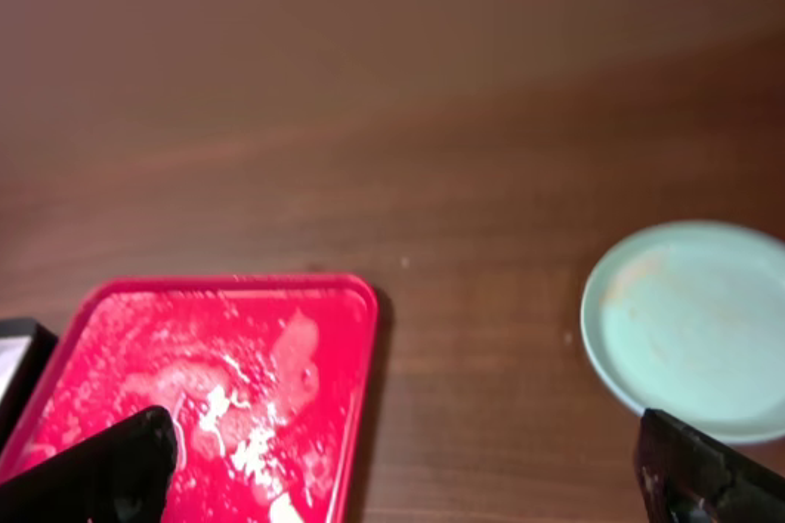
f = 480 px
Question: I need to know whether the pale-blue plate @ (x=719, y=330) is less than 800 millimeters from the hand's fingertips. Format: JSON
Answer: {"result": true}

